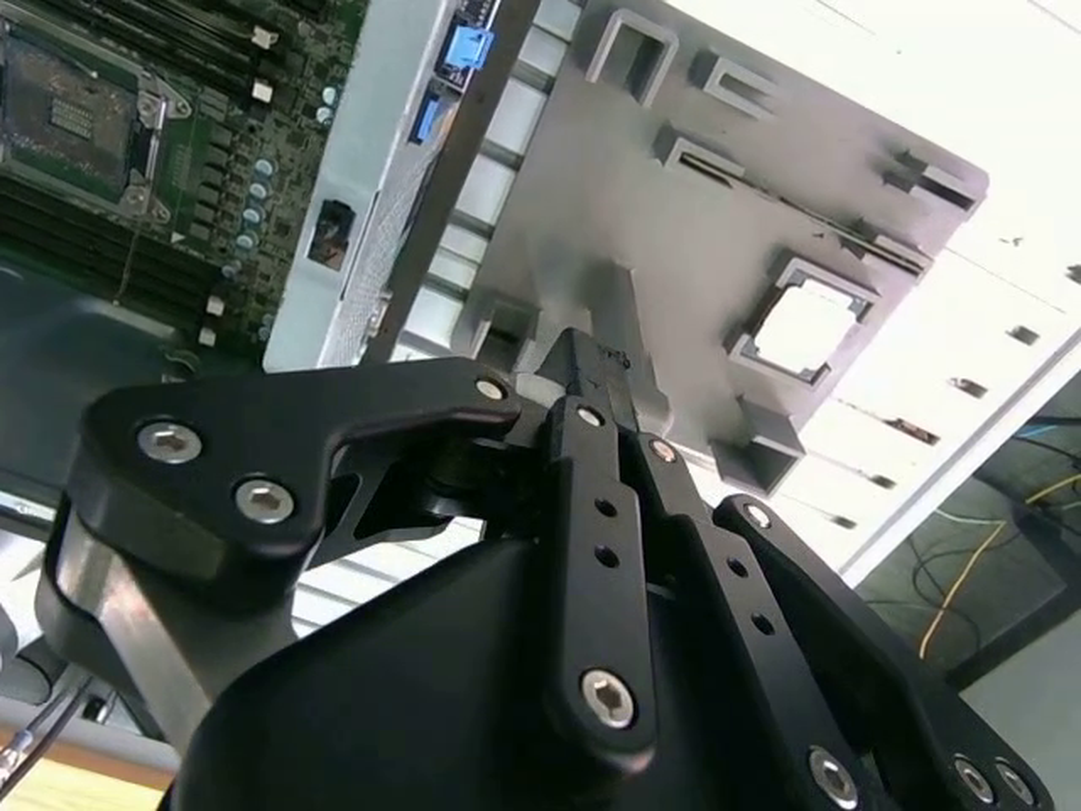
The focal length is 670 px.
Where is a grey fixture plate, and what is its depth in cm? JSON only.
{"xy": [602, 195], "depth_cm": 34.0}
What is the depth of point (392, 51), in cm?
16.2
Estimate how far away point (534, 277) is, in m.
0.365
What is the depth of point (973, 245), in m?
0.352
